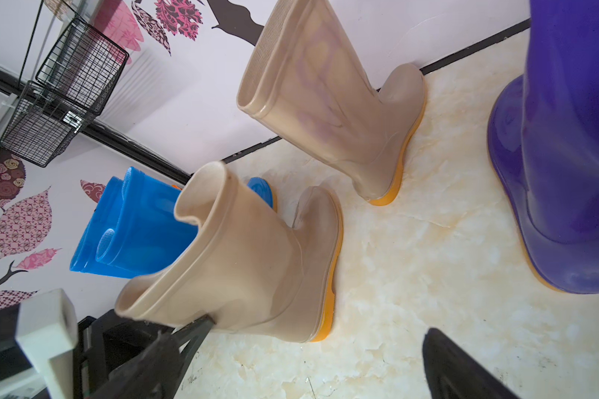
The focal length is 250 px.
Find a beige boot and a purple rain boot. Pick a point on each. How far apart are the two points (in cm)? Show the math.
Beige boot: at (251, 275), depth ~ 24.4 cm
Purple rain boot: at (578, 120), depth ~ 13.7 cm
Gap in the image plane ~ 22.8 cm
Depth gap = 24.4 - 13.7 = 10.7 cm
Straight-line distance = sqrt(gap in the image plane**2 + depth gap**2) = sqrt(22.8**2 + 10.7**2) = 25.2 cm
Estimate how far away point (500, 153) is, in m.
0.299
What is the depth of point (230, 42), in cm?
49.6
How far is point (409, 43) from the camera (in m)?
0.457
